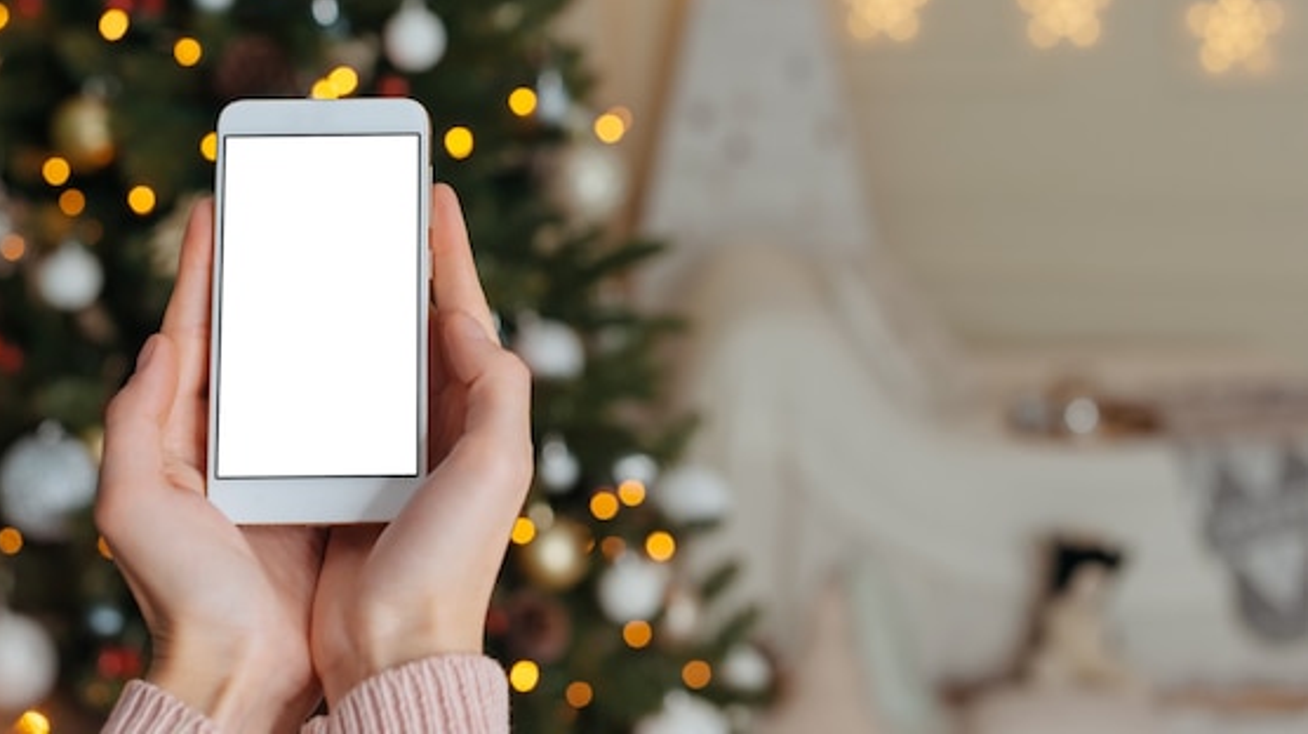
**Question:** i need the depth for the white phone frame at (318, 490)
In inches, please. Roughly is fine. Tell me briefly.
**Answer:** The white phone frame at (318, 490) lies at roughly 34 in from the camera.

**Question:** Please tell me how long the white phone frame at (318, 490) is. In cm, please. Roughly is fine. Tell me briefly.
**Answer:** Taking its longest dimension, the white phone frame at (318, 490) measures about 16 cm.

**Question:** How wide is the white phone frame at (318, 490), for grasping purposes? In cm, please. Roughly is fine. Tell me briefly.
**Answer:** The white phone frame at (318, 490) measures 8 cm across.

